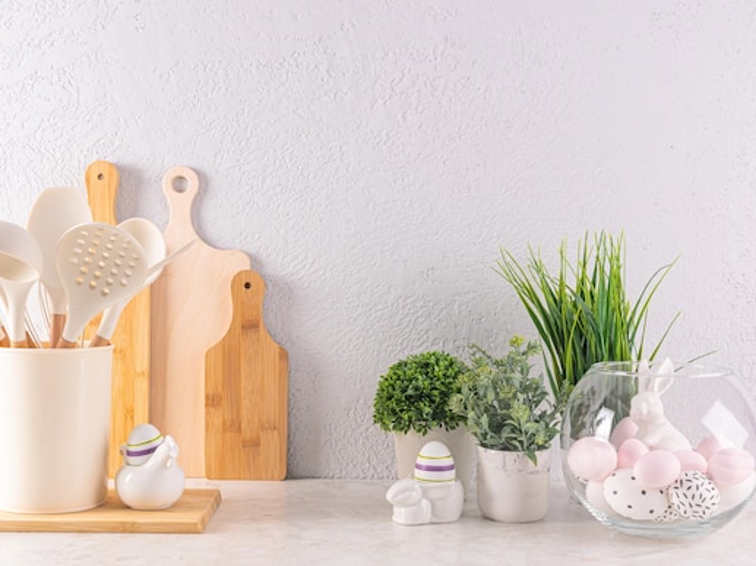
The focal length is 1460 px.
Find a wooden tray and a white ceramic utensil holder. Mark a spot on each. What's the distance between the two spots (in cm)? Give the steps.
Wooden tray: pixel (98, 518), depth ≈ 131.6 cm
White ceramic utensil holder: pixel (51, 427), depth ≈ 131.7 cm
Gap across the image ≈ 9.2 cm
Depth gap = 131.7 - 131.6 = 0.1 cm
Straight-line distance = √(gap across the image² + depth gap²) = √(9.2² + 0.1²) = 9.2 cm
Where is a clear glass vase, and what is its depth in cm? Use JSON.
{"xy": [661, 448], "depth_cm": 128.7}
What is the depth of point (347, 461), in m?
1.52
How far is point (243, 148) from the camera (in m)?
1.51
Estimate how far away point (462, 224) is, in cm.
150.8
